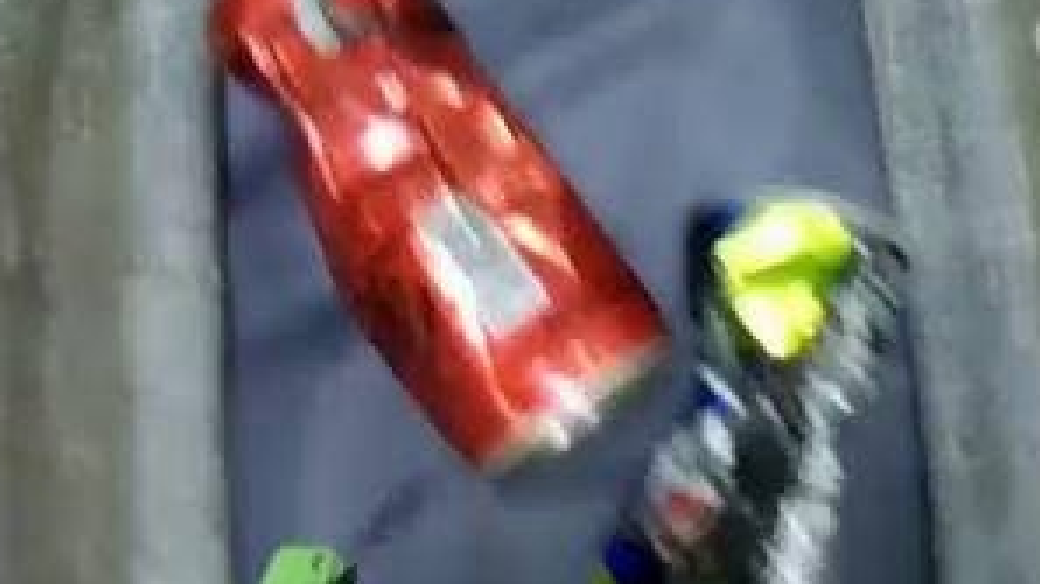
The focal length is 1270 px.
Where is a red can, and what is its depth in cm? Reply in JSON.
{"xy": [428, 197], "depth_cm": 25.5}
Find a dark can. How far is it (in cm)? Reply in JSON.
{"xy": [747, 449], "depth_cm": 24.6}
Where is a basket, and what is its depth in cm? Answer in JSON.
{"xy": [26, 292], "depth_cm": 23.1}
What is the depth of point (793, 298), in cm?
25.1
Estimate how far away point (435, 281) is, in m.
0.251
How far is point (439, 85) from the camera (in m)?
0.266
